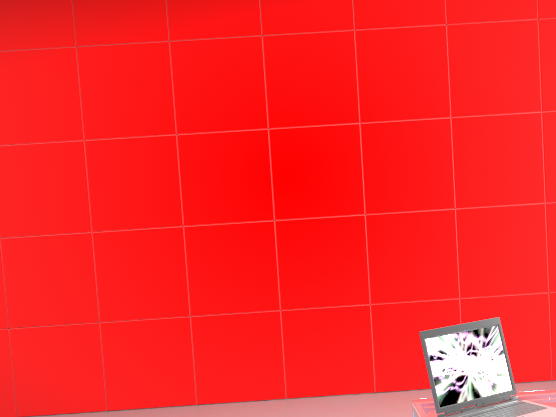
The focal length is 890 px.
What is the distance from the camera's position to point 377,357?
16.1 ft

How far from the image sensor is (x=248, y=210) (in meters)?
4.88

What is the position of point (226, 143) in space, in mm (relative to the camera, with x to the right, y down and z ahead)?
(-279, -352, 4862)

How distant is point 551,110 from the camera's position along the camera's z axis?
483 centimetres

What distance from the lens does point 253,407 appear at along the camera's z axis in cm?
478

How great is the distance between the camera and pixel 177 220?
4.88 metres

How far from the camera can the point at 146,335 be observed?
4.90 meters

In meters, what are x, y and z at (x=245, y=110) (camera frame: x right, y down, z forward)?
(-0.17, -0.53, 4.86)

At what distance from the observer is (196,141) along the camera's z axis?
4.86 m

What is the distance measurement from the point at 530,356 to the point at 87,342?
247 cm

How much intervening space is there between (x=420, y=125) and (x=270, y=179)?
87 cm

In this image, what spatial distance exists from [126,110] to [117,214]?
1.85ft

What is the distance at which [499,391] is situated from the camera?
9.34ft

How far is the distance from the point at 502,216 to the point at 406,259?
58 cm

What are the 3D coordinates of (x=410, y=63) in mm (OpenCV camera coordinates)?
(720, -786, 4837)

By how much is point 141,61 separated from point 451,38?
1.68m

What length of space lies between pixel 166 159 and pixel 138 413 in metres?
1.39

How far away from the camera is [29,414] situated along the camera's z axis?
4.93 metres
